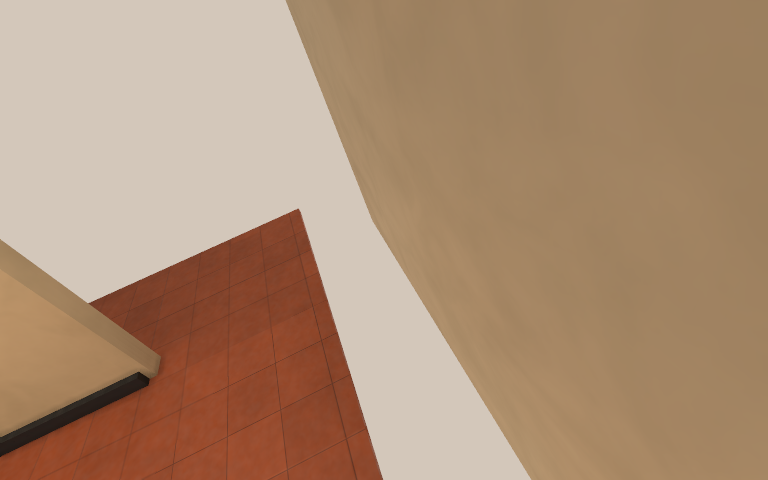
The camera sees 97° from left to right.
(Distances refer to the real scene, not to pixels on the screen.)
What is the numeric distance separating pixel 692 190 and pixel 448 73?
360 millimetres

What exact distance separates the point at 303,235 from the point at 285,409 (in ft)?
4.87

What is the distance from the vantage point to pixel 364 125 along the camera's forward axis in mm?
1307

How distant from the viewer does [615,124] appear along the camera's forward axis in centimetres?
28.2

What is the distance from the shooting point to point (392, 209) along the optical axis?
1.57 meters

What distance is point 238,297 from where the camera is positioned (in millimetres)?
2592

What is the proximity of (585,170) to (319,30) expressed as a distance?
129.8 cm

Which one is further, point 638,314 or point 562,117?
point 638,314

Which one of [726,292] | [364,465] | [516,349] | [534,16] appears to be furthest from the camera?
[364,465]

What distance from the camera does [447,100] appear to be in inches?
21.69

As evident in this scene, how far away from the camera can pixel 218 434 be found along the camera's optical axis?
5.963 feet

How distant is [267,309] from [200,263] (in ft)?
3.64

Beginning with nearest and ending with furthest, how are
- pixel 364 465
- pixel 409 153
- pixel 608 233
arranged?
pixel 608 233
pixel 409 153
pixel 364 465

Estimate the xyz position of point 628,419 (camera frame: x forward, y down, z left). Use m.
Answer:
(0.465, 0.244, -0.332)

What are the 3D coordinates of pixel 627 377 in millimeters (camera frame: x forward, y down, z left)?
(424, 170, -301)

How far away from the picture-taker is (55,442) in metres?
2.08

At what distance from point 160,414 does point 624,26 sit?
2.59 meters

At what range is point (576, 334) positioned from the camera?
1.624 ft

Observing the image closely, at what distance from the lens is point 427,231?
1101 mm

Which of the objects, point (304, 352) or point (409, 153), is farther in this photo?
point (304, 352)

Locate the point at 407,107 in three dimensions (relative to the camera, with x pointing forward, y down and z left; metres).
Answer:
(0.749, -0.290, -0.051)

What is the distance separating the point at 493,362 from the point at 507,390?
9.1cm
